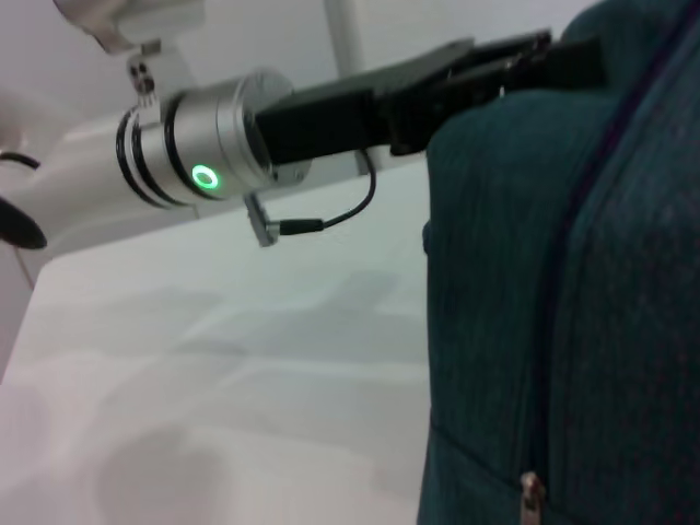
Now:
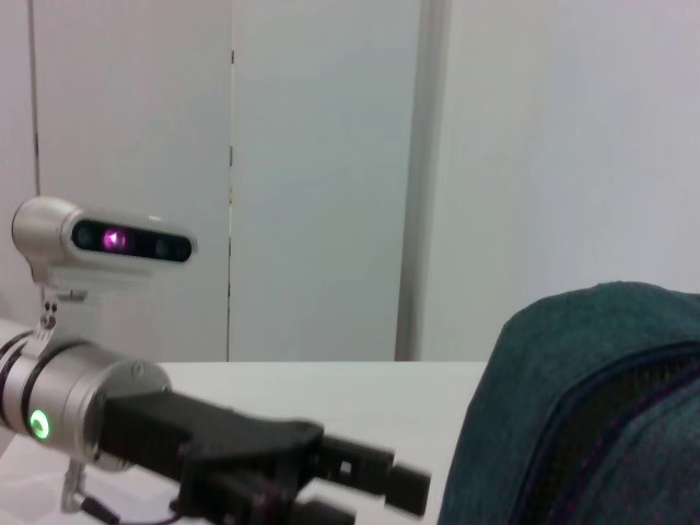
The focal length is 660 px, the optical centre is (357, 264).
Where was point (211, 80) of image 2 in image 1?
out of view
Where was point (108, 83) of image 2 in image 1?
out of view
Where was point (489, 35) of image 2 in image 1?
out of view
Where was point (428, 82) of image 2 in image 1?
out of view
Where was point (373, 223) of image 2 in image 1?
[308, 51]
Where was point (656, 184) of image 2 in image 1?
out of view
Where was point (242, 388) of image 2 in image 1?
[222, 229]
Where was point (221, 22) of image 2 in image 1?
out of view
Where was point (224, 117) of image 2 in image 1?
out of view
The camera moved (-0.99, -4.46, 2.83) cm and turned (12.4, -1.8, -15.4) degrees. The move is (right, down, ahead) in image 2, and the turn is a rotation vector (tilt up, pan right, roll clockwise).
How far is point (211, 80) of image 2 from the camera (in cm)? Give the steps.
In image 1: out of view, so can't triangulate
Depth ≈ 100.0 cm
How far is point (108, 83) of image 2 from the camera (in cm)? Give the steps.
In image 1: out of view, so can't triangulate
Depth ≈ 99.7 cm
